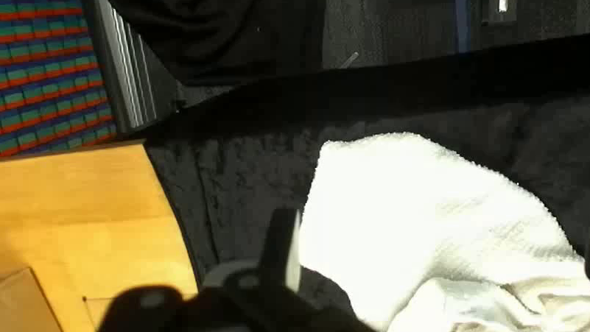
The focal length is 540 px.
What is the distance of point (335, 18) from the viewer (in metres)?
1.317

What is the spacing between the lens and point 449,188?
37.6 cm

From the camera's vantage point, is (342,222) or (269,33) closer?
(342,222)

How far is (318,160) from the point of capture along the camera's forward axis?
1.317 feet

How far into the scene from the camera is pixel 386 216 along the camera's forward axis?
1.306 feet

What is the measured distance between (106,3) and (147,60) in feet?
0.554

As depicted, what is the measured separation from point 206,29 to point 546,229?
1184 mm

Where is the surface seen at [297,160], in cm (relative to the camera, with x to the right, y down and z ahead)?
(0.2, -0.5, 42.9)

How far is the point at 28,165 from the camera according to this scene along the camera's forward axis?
0.515 metres

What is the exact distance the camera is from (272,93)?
53.2 centimetres

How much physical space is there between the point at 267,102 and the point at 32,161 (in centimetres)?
21.9

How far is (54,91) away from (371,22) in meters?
0.732

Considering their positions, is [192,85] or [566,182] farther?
[192,85]

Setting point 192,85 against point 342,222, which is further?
point 192,85

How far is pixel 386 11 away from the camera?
50.20 inches

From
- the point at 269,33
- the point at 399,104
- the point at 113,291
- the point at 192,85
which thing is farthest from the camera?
the point at 192,85

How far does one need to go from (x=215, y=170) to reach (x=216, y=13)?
1025 millimetres

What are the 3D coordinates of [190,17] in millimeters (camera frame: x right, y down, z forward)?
(-264, -380, 1399)

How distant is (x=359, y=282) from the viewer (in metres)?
0.428

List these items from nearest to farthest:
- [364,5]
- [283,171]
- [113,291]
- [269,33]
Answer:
[283,171] → [113,291] → [364,5] → [269,33]

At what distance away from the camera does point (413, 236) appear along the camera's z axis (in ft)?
1.299

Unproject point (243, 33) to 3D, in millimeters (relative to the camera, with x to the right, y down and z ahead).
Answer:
(-130, -341, 1398)

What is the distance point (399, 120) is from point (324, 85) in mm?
149
